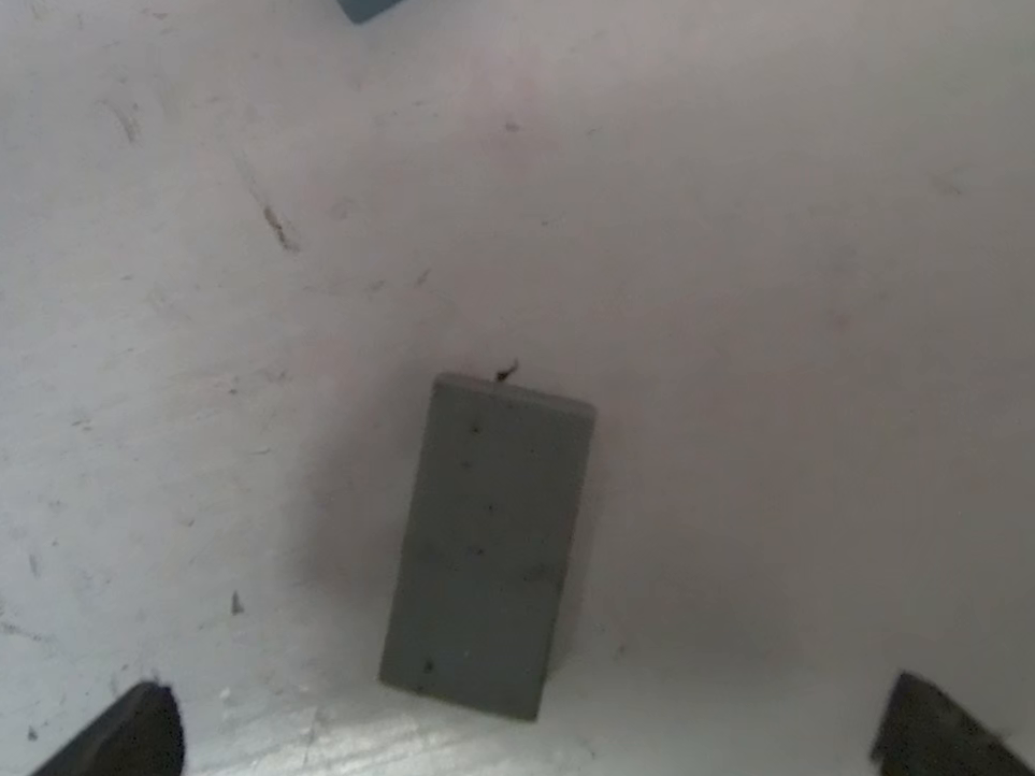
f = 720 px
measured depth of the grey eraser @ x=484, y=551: 110 mm.
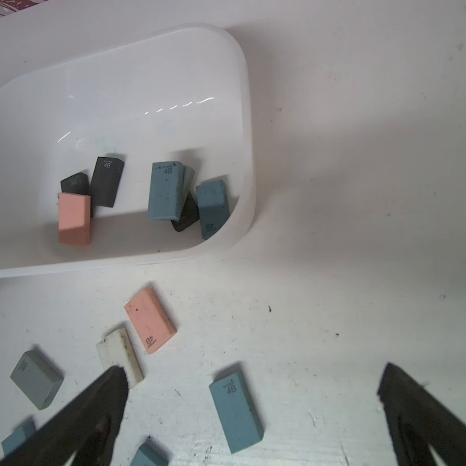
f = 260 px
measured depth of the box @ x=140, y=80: 232 mm.
